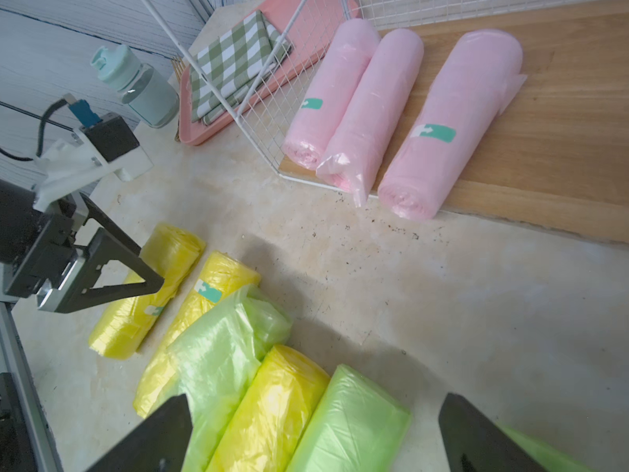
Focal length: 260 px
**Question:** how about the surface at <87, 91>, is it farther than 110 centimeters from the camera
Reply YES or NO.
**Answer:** NO

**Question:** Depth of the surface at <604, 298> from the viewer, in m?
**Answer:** The surface at <604, 298> sits about 0.148 meters away.

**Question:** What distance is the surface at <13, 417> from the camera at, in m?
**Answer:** Depth: 0.328 meters.

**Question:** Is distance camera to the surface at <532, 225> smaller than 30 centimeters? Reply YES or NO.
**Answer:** YES

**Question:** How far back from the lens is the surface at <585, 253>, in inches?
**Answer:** Around 6.3 inches.

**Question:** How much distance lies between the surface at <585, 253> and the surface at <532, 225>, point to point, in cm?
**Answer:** Somewhere around 3.1 centimeters.

